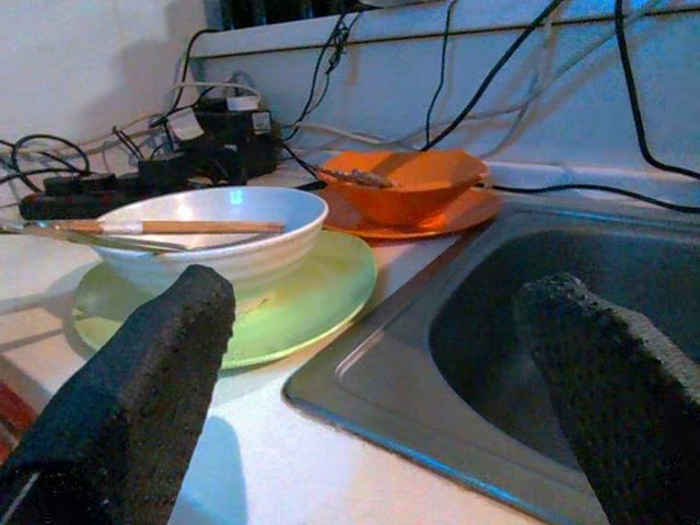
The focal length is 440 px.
Prompt: is the surface at (x=350, y=27) nearer to camera compared to the surface at (x=593, y=335)
Format: JSON
Response: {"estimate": false}

Prompt: The surface at (x=354, y=35) is how far from the camera, in inches? Format: JSON
Response: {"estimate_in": 24.2}

Prompt: The surface at (x=584, y=22) closer than the surface at (x=173, y=19)? Format: JSON
Response: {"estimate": true}

Prompt: The surface at (x=406, y=504) and the surface at (x=358, y=419): which is further from the camera? Format: JSON
Response: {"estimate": "surface at (x=358, y=419)"}

Prompt: I'm wondering how far the surface at (x=350, y=27) is from the surface at (x=354, y=35). Answer in inches. Format: JSON
Response: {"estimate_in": 0.5}

Prompt: Checking: how far is the surface at (x=584, y=22) from the surface at (x=173, y=19), in inches? Format: JSON
Response: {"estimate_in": 27.5}

